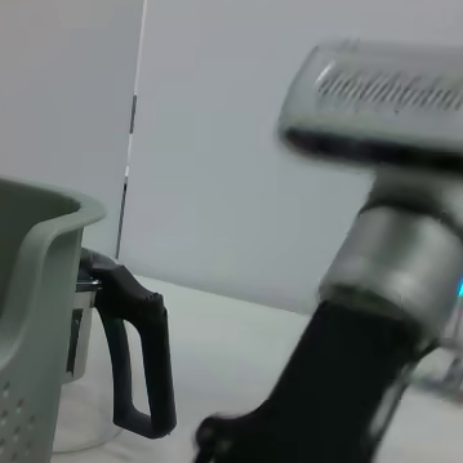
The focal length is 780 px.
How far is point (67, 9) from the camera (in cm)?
70.1
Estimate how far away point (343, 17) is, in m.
0.796
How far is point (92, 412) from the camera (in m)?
0.556
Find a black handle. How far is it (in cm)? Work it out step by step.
Position in the image: (121, 301)
Edges: (118, 263), (155, 437)
Size in the image = sqrt((155 - 118)**2 + (437 - 263)**2) = 178 px
True size ~ 11.2 cm
Distance = focal length * true size / size in the image = 780 * 11.2 / 178 = 49.1 cm
